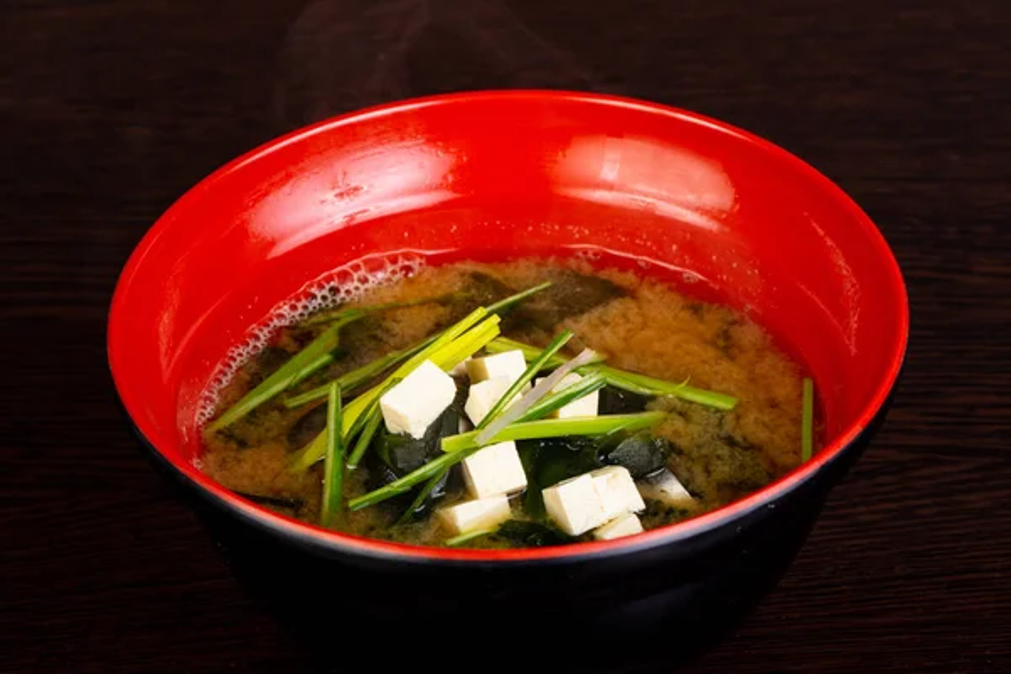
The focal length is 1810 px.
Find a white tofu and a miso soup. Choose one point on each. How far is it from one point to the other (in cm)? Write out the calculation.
White tofu: pixel (418, 400), depth ≈ 30.6 cm
Miso soup: pixel (511, 411), depth ≈ 31.1 cm
Offset across the image ≈ 1.6 cm
Depth offset = 31.1 − 30.6 = 0.5 cm
Distance = √(offset across the image² + depth offset²) = √(1.6² + 0.5²) = 1.7 cm
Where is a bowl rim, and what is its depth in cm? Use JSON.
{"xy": [518, 555], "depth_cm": 25.5}
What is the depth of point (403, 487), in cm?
30.1
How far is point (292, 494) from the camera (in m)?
0.31
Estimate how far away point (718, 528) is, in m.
0.26
